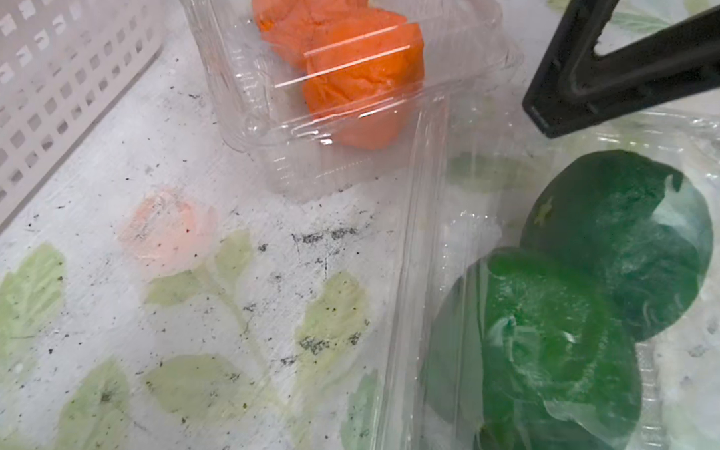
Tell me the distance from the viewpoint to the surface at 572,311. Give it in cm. About 13.0 cm from the camera.
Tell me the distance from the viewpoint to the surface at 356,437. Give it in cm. About 16.8 cm from the camera.
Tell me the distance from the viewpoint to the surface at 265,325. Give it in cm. About 19.4 cm from the camera.
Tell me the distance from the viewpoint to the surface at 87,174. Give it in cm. About 24.1 cm from the camera.
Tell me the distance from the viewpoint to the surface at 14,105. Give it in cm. About 20.4 cm from the camera.
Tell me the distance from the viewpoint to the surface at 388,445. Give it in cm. About 16.5 cm from the camera.
